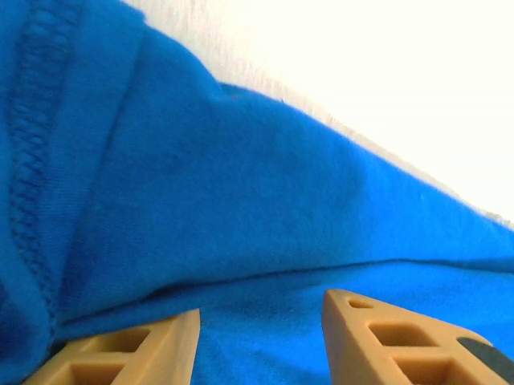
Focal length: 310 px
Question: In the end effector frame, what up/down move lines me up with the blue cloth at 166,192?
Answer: In the wrist view, the vertical jog that puts the tool tip in line with the blue cloth at 166,192 is 3.6 centimetres up.

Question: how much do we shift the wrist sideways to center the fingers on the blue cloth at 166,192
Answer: The lateral move that lines the hand up with the blue cloth at 166,192 is 2.3 centimetres left.

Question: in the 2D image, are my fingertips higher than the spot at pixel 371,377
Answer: Yes.

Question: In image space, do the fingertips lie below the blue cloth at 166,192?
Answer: Yes.

